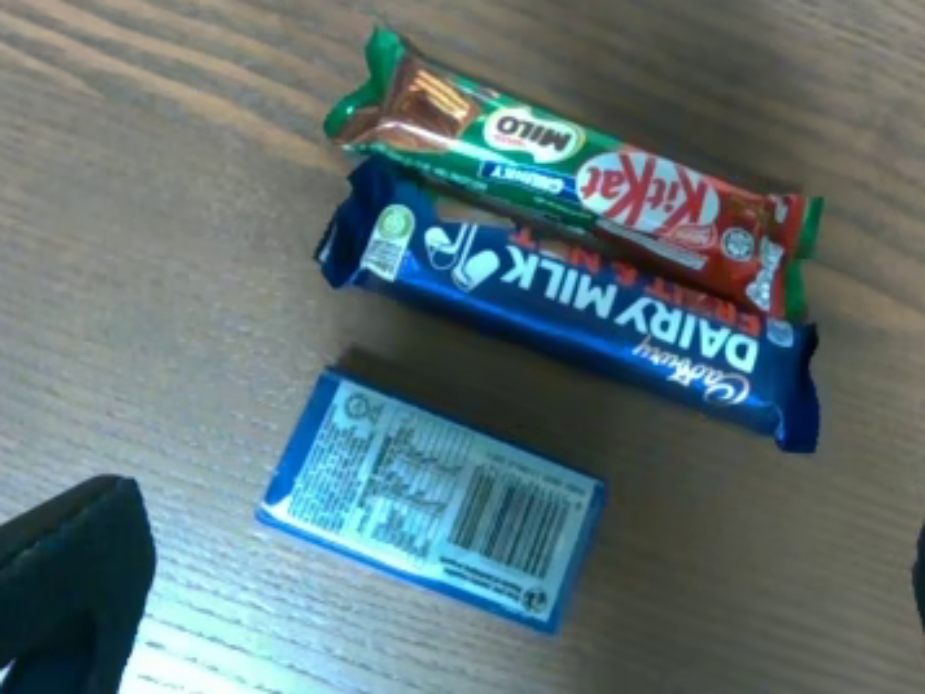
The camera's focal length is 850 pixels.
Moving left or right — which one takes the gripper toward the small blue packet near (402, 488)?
Left
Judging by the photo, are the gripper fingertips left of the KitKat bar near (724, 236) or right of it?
Left
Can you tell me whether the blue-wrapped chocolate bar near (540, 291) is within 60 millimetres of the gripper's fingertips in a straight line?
Nope
